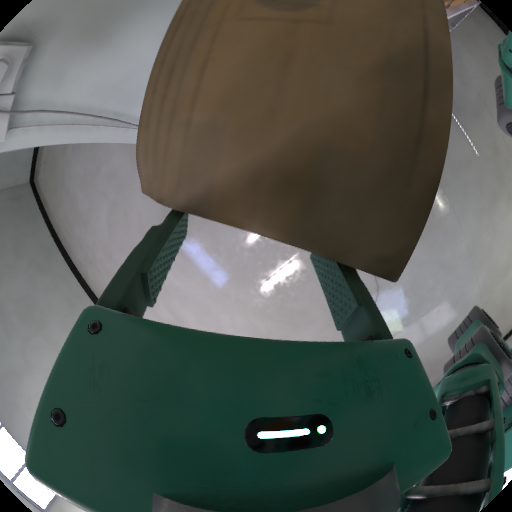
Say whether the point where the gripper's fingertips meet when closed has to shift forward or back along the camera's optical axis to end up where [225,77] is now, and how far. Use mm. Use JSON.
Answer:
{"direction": "back", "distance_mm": 70}

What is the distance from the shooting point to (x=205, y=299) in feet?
4.996

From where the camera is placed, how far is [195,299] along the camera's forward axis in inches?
61.17

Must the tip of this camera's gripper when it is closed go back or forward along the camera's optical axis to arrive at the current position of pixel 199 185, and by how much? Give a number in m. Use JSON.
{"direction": "back", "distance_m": 0.045}

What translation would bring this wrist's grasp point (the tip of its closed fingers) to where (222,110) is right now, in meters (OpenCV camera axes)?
(-0.015, -0.055, -0.062)

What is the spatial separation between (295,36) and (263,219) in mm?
101

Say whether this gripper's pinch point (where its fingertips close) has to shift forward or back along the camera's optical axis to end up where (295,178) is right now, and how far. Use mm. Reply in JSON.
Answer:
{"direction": "back", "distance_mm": 58}

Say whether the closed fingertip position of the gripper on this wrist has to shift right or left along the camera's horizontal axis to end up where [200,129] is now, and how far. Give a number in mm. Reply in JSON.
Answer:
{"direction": "left", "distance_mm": 27}

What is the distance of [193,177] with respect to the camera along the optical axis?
0.327 ft

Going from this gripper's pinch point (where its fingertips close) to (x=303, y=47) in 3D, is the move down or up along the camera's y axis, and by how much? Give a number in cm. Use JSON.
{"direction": "up", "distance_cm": 8.2}

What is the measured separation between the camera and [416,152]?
0.215ft

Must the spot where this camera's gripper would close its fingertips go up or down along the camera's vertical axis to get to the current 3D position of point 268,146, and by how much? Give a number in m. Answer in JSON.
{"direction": "up", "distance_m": 0.034}

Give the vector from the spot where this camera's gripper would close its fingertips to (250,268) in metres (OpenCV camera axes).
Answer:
(-0.034, 0.097, 1.169)

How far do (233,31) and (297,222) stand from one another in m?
0.115

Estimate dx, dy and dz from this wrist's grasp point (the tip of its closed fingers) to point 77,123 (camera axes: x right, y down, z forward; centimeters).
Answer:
(-41.5, -29.2, 12.9)

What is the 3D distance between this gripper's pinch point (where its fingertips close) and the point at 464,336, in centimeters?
43.1

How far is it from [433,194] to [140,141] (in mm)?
165

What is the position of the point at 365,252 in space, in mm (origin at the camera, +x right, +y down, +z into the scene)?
(54, -2, 91)

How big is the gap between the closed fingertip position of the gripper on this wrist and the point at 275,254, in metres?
1.094

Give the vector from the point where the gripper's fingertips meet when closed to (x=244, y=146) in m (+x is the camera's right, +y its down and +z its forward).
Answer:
(-0.004, -0.035, -0.057)
